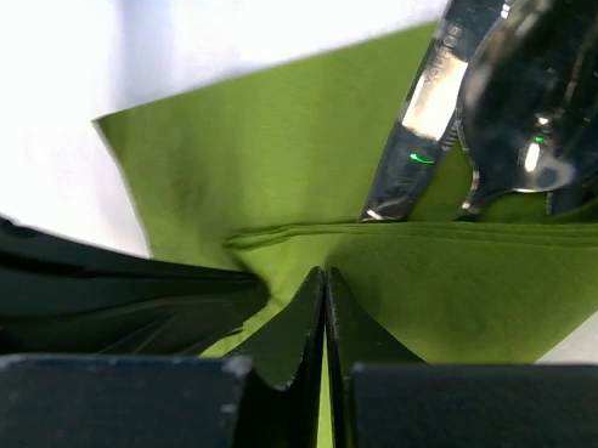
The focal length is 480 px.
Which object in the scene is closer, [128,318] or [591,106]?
[591,106]

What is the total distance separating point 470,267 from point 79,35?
7.18 inches

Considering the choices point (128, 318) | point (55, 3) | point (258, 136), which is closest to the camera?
point (128, 318)

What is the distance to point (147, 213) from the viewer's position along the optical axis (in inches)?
8.27

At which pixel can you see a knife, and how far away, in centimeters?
[436,97], 11.5 centimeters

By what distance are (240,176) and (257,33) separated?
0.158 ft

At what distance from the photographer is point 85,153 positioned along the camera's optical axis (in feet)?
0.748

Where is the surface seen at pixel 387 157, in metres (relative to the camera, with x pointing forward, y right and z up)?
(0.129, 0.024, 0.018)

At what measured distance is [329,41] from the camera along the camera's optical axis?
0.134 metres

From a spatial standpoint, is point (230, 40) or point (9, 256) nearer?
point (9, 256)

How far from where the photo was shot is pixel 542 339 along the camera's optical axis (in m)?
0.117

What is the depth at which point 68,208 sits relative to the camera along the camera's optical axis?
25.4 centimetres

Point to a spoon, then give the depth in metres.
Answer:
[563, 67], 0.092 metres

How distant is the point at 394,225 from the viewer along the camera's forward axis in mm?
133

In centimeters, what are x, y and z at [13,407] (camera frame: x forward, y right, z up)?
(3.3, -1.9, -1.2)

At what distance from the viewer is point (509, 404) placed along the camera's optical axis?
0.102 ft

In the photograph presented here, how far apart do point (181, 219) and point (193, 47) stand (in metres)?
0.067

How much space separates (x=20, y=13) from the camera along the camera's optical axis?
0.225 m

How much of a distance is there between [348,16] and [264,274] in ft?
0.304
